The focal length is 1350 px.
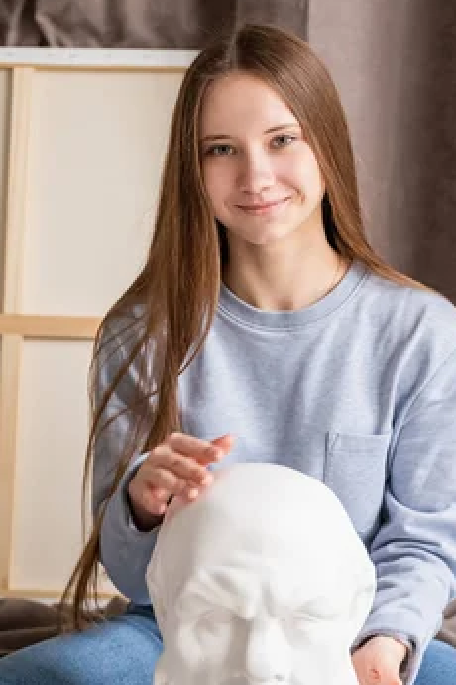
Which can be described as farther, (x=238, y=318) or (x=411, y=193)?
(x=411, y=193)

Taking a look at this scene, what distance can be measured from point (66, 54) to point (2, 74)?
14 cm

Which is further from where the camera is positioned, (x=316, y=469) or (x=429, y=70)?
(x=429, y=70)

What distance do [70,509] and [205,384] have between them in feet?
3.07

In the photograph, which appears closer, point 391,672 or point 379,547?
point 391,672

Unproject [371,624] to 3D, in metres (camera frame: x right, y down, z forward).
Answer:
(0.16, 0.32, 1.51)

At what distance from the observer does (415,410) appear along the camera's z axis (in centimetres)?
176

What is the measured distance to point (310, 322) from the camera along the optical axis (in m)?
1.78

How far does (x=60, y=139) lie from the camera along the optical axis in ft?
8.86

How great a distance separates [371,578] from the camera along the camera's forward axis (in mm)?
1380

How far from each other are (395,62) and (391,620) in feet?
4.61

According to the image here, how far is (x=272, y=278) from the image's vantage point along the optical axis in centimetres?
181

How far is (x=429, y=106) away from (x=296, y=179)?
976mm

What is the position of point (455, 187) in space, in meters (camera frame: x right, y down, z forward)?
(0.43, -0.29, 2.55)

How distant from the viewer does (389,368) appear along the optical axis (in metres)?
1.77

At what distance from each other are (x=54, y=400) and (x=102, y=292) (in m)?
0.23

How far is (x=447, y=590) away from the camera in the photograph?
165 cm

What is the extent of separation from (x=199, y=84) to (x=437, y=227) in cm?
96

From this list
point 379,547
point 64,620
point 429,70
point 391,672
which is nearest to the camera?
point 391,672

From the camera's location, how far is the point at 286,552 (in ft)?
4.17

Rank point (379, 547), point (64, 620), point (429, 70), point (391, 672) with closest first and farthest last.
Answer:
1. point (391, 672)
2. point (379, 547)
3. point (64, 620)
4. point (429, 70)

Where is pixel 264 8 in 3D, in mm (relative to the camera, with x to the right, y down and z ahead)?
(71, -644, 2606)

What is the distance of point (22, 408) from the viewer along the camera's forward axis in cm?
264
